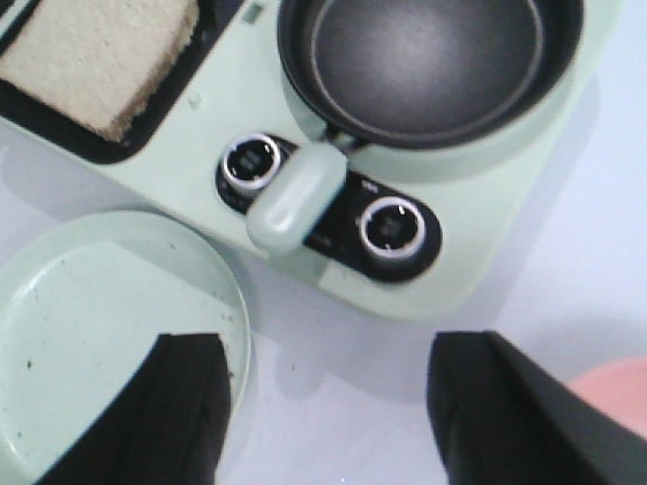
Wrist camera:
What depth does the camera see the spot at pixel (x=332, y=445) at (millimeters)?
about 339 mm
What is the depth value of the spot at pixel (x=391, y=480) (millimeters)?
about 331 mm
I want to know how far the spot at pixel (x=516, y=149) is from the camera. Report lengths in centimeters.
about 31.1 cm
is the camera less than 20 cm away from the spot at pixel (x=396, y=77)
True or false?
false
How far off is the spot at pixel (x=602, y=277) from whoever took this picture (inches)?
about 13.6 in
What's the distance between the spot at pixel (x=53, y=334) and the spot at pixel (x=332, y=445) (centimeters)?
about 19.4 cm
